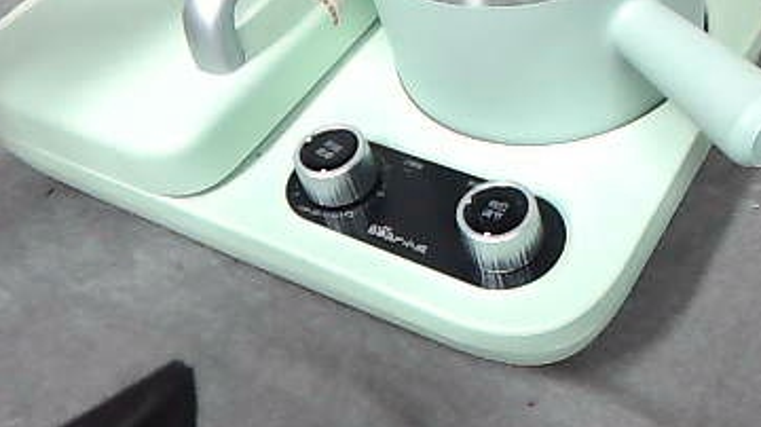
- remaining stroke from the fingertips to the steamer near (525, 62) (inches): 10.6
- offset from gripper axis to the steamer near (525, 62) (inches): 0.6 right / 1.1 down
